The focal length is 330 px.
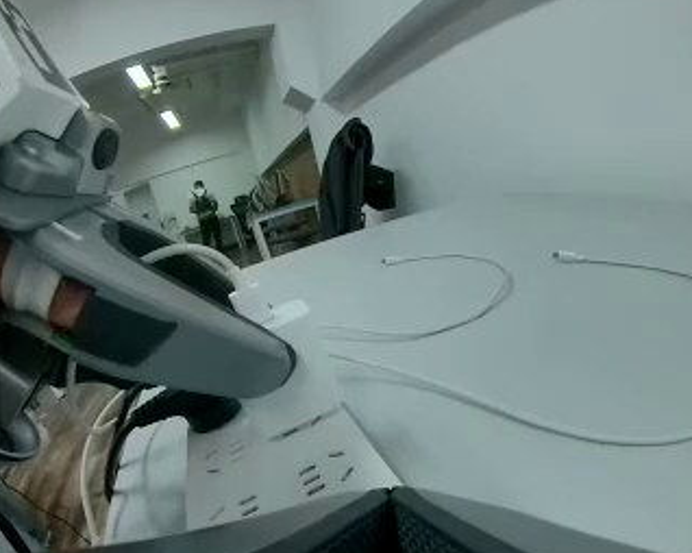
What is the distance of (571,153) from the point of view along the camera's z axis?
0.84 metres

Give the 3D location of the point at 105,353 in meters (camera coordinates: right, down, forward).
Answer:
(-0.074, 0.021, 0.089)

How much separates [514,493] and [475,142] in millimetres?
1372

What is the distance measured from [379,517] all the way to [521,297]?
10.53 inches

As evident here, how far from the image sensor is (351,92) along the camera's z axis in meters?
2.27

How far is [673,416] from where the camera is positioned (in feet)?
0.37

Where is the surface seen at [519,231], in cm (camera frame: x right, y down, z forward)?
(28.6, -8.3, 50.7)

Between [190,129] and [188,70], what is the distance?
1071mm

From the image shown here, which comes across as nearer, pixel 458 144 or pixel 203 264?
pixel 203 264

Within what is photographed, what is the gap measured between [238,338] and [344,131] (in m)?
1.77

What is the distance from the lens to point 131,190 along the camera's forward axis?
17.222ft

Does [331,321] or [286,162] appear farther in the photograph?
[286,162]

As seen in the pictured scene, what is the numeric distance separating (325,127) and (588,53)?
87.47 inches

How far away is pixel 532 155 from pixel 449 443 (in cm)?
112.1

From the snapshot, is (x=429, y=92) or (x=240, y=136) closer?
(x=429, y=92)

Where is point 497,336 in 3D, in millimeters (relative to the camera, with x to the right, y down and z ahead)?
(119, 45, 239)

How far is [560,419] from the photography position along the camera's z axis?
143mm

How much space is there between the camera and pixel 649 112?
58.7cm

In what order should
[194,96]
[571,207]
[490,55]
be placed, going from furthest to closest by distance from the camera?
1. [194,96]
2. [490,55]
3. [571,207]

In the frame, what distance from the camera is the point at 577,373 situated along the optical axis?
0.560ft

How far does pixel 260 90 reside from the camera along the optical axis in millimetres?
4416

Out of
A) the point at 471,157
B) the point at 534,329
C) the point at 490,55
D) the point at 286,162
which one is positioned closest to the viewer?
the point at 534,329

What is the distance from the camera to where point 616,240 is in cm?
37.0
